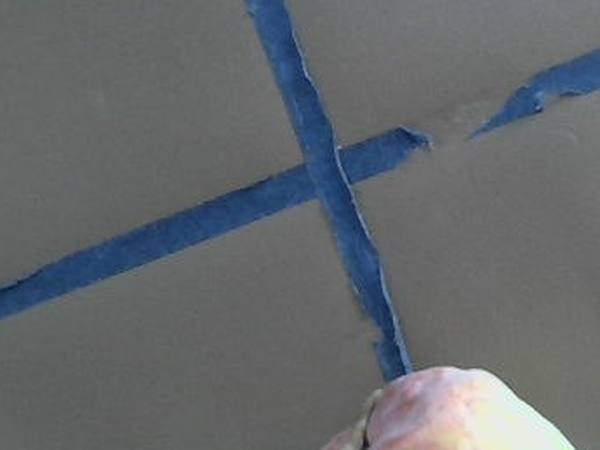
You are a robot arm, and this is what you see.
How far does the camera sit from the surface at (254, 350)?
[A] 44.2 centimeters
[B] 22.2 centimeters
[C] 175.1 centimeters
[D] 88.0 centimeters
[B] 22.2 centimeters
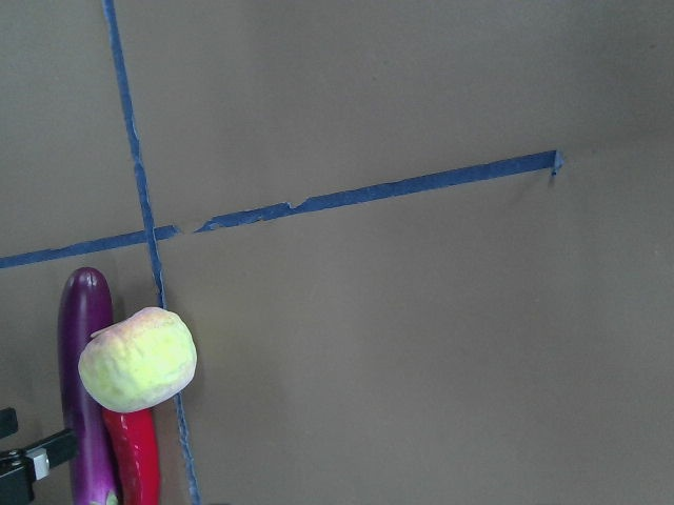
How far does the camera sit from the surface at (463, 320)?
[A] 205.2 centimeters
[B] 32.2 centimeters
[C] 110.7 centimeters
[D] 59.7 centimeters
[B] 32.2 centimeters
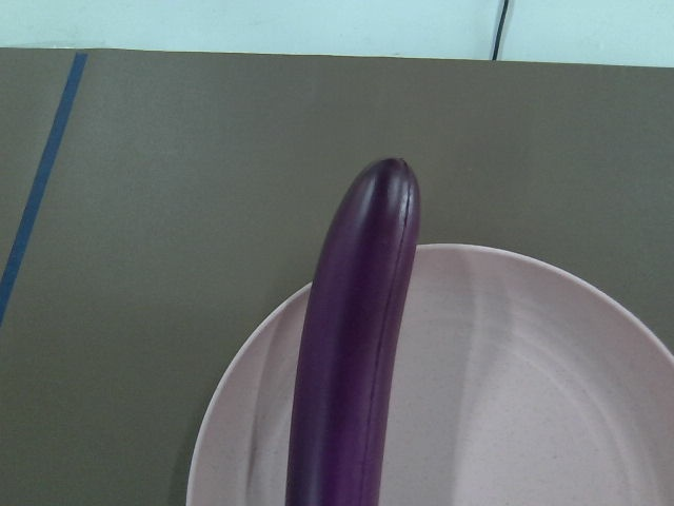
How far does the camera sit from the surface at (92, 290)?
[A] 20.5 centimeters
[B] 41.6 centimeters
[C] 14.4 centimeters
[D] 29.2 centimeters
[D] 29.2 centimeters
